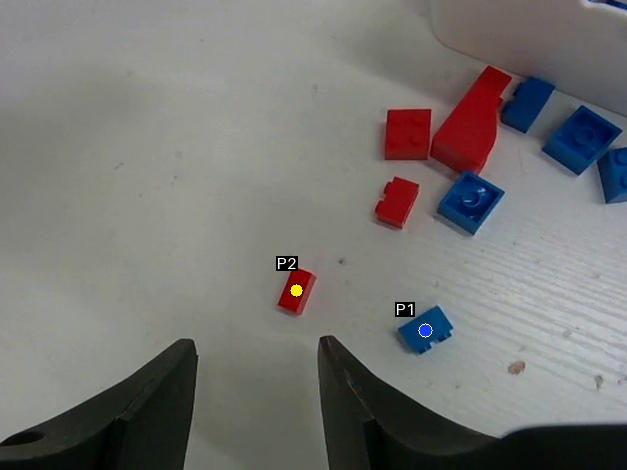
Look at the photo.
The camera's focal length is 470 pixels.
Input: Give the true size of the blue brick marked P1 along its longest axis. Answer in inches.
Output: I'd guess 0.7 inches.
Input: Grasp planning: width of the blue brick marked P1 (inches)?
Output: 0.4 inches
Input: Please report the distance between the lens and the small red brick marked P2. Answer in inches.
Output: It's about 6.8 inches away.
